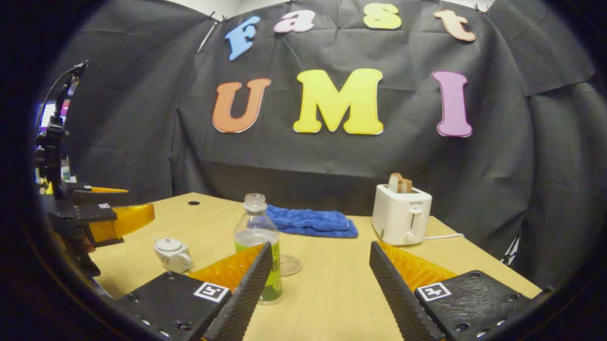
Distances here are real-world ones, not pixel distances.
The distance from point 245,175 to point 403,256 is 81 cm.
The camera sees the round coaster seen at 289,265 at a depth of 38 cm.
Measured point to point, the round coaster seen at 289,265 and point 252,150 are 60 cm apart.
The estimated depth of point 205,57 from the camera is 102 cm.
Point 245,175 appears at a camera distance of 85 cm.
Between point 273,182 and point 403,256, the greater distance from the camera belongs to point 273,182.
